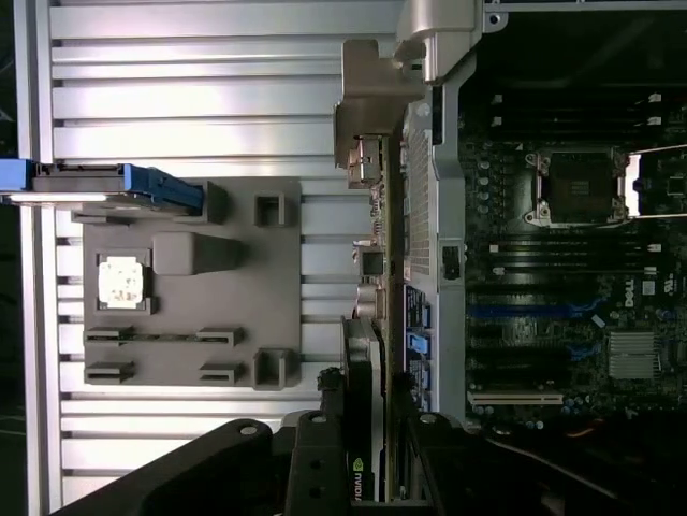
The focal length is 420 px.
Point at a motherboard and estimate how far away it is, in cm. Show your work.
Position in the image: (575, 174)
Edges: (573, 90), (573, 416)
Size in pixels = 416 - 90 = 326 px
Physical size ≈ 30.5 cm
Depth = focal length · physical size / size in pixels = 420 · 30.5 / 326 = 39.3 cm
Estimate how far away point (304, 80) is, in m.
0.415
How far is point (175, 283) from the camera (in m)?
0.417
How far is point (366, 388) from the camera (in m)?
0.138
